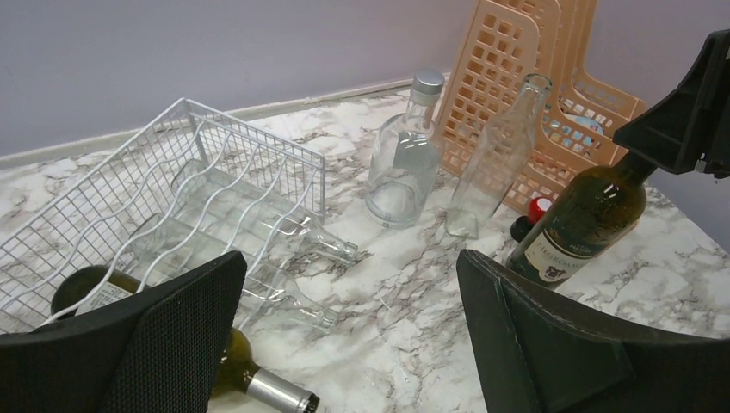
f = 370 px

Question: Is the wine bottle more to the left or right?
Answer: Right

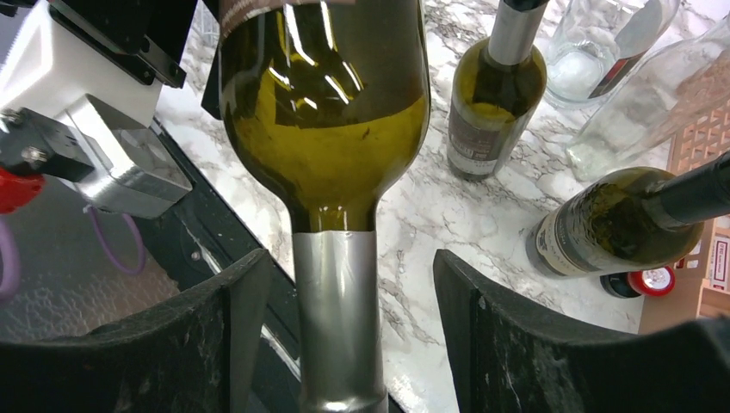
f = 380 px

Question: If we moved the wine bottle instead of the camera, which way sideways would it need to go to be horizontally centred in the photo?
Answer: Left

